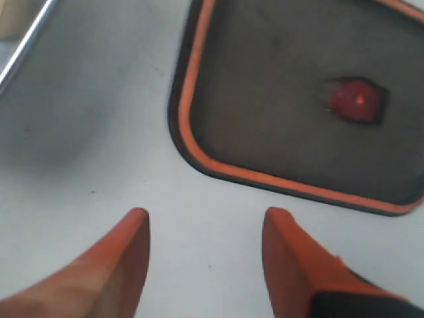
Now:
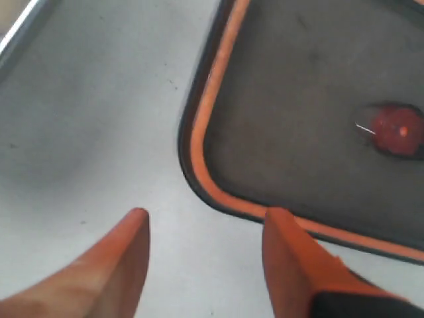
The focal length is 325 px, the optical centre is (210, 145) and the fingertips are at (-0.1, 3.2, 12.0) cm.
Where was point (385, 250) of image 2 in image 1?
[355, 203]
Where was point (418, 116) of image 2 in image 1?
[371, 87]
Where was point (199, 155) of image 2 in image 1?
[187, 129]
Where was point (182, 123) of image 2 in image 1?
[170, 104]
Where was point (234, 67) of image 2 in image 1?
[210, 54]
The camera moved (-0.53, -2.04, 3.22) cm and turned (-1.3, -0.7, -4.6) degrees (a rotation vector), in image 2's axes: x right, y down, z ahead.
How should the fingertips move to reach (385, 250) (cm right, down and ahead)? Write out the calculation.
In image 1: (355, 203)
Lens distortion: small
Corrected for the turn = (355, 203) rotated by (1.3, 0.7, 4.6) degrees = (354, 207)
Disparity in y = 207 - 250 = -43 px
Pixels from centre = 207 - 145 = 62 px
Depth = (focal length * move down - pixels from centre * move ahead) / disparity = (325 * (-2.04) - 62 * 3.22) / (-43) = (-663 - 199.64) / (-43) = -862.64 / (-43) = 20.1 cm
Right of the camera ~ 10.6 cm
Down from the camera ~ 6.4 cm
Offset = (right, down, depth) - fingertips = (10.6, 6.4, 20.1) - (-0.1, 3.2, 12.0) = (10.7, 3.2, 8.1) cm
Would closing now pinch that exact spot? no
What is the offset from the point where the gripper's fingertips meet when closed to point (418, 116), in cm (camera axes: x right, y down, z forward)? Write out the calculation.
In image 1: (371, 87)
Lens distortion: small
Corrected for the turn = (371, 87) rotated by (1.3, 0.7, 4.6) degrees = (381, 92)
Disparity in x = 381 - 418 = -37 px
Pixels from centre = 381 - 210 = 171 px
Depth = (focal length * move right - pixels from centre * move ahead) / disparity = (325 * (-0.53) - 171 * 3.22) / (-37) = (-172.25 - 550.62) / (-37) = -722.87 / (-37) = 19.5 cm
Right of the camera ~ 12.3 cm
Down from the camera ~ -1.7 cm
Offset = (right, down, depth) - fingertips = (12.3, -1.7, 19.5) - (-0.1, 3.2, 12.0) = (12.4, -4.9, 7.5) cm
Would closing now pinch that exact spot? no
